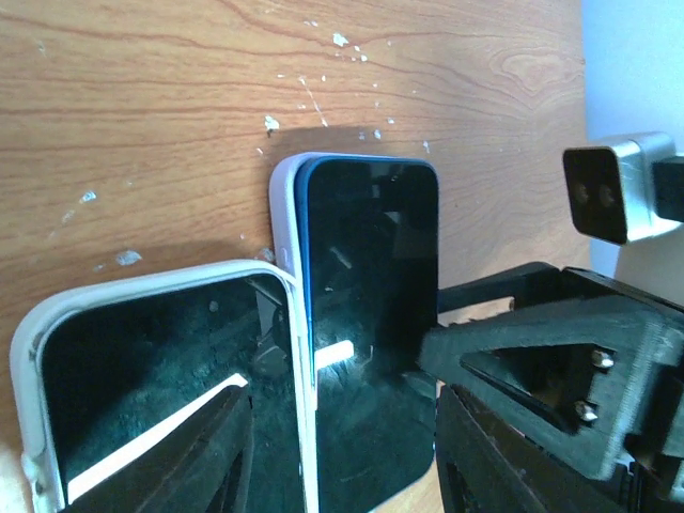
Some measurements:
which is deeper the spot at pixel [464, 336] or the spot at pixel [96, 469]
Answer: the spot at pixel [464, 336]
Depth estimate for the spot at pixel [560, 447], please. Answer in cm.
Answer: approx. 15.2 cm
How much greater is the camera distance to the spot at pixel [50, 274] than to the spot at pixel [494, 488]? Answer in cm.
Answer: approx. 3.8 cm
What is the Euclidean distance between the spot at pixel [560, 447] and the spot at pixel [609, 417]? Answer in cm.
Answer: approx. 2.1 cm
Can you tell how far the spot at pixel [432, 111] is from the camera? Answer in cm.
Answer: approx. 23.4 cm
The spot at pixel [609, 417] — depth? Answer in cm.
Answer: approx. 14.4 cm
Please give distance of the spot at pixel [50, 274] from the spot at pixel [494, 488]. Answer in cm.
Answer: approx. 10.3 cm
